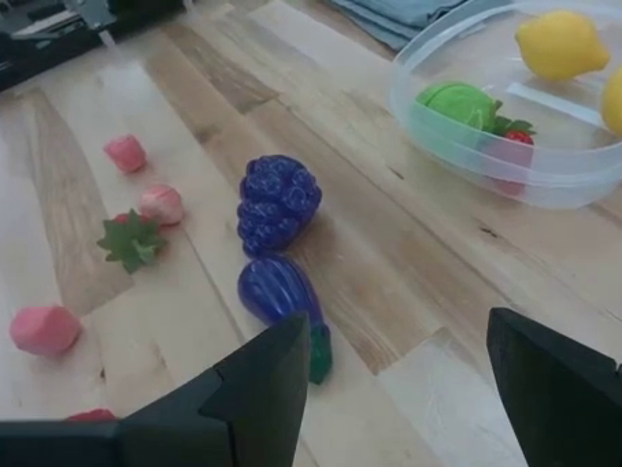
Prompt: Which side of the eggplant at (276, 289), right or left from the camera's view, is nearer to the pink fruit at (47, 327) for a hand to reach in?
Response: Left

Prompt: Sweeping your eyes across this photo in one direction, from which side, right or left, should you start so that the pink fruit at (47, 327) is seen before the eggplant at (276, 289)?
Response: Left

